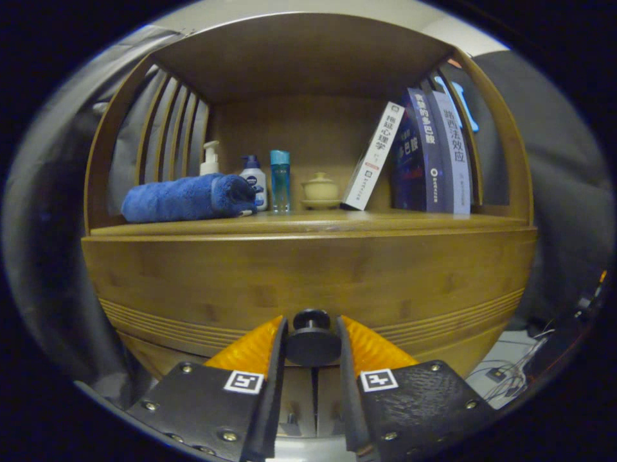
[request] Camera-to-wooden drawer @ (x=309, y=282) range?
A: 13.5 centimetres B: 5.5 centimetres C: 3.5 centimetres D: 8.6 centimetres
[reply] A
[request] Relative to the camera, is the rolled blue towel @ (x=187, y=197) farther off than the dark round knob @ (x=312, y=339)?
A: Yes B: No
[reply] A
[request] The point at (x=358, y=347) and the worktop @ (x=309, y=223): which one is nearer to the camera?
A: the worktop @ (x=309, y=223) B: the point at (x=358, y=347)
[reply] B
[request] how far is it the point at (x=382, y=350) to the dark round knob @ (x=312, y=339)
A: 1.4 centimetres B: 2.0 centimetres C: 4.1 centimetres D: 2.9 centimetres
[reply] C
[request] For this image, is the camera closer to the point at (x=225, y=232) or not, when compared with the point at (x=259, y=147)?
A: Yes B: No
[reply] A
